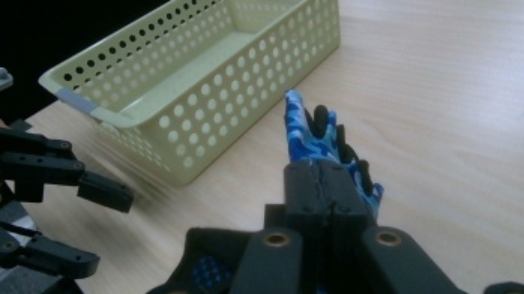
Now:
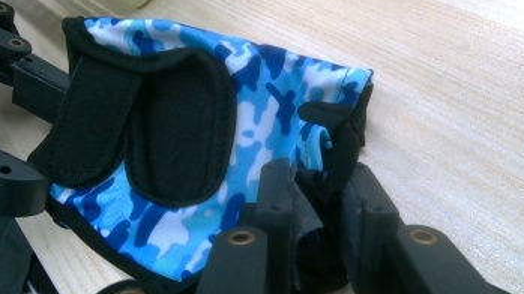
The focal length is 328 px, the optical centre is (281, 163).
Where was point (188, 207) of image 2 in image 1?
out of view
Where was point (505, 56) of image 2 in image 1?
[405, 219]
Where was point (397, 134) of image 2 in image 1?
hidden
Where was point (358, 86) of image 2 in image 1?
hidden
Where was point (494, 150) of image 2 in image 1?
hidden
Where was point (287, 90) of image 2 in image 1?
hidden
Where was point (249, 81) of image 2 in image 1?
hidden
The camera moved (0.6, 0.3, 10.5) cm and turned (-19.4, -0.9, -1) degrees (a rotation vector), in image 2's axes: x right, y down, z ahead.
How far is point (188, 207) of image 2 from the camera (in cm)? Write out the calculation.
In image 1: out of view, so can't triangulate
Estimated depth: about 9.5 cm
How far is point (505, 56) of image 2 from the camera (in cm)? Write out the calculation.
In image 1: (405, 219)
Lens distortion: small
With the camera's turn undone = (405, 219) rotated by (19.4, 0.9, 1) degrees = (411, 109)
Parallax in x = 411 - 505 = -94 px
Pixels from centre = 411 - 281 = 130 px
Depth = (focal length * move right - pixels from centre * move ahead) / parallax = (328 * 0.6 - 130 * 10.5) / (-94) = (196.8 - 1365) / (-94) = -1168.2 / (-94) = 12.4 cm
